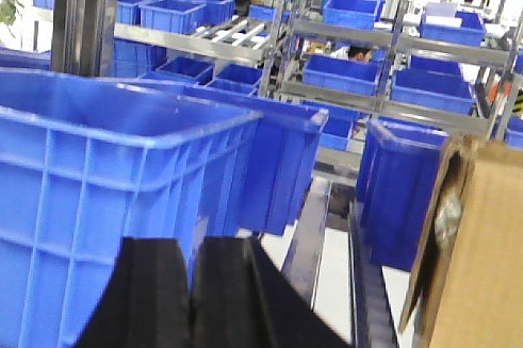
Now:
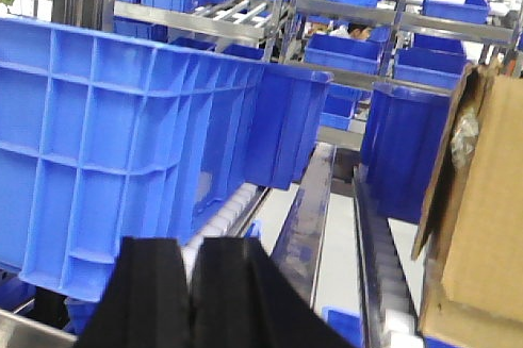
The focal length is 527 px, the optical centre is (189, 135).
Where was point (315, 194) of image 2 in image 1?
[309, 244]
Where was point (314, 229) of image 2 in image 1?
[306, 289]
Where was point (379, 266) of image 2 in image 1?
[370, 324]
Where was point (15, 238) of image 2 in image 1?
[10, 322]
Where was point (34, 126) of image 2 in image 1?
[29, 215]
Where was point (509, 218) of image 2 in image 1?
[491, 300]
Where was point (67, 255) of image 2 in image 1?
[60, 341]
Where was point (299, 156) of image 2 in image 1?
[294, 202]
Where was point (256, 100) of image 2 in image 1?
[250, 150]
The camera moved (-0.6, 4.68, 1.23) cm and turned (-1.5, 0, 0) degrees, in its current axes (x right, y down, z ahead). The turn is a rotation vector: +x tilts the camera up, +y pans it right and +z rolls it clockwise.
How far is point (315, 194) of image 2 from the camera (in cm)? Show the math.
Same point in image 1: (309, 244)
Lens distortion: small
Corrected for the turn = (309, 244) rotated by (1.5, 0, 0) degrees = (308, 230)
Disparity in y = 230 - 194 = 36 px
Pixels from centre = 230 - 135 = 95 px
Depth = (focal length * move down - pixels from centre * move ahead) / disparity = (527 * 4.68 - 95 * 1.23) / 36 = (2466.36 - 116.85) / 36 = 2349.51 / 36 = 65.3 cm
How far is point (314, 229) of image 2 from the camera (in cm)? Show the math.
Same point in image 1: (306, 289)
Lens distortion: small
Corrected for the turn = (306, 289) rotated by (1.5, 0, 0) degrees = (305, 274)
Disparity in y = 274 - 229 = 45 px
Pixels from centre = 274 - 135 = 139 px
Depth = (focal length * move down - pixels from centre * move ahead) / disparity = (527 * 4.68 - 139 * 1.23) / 45 = (2466.36 - 170.97) / 45 = 2295.39 / 45 = 51.0 cm
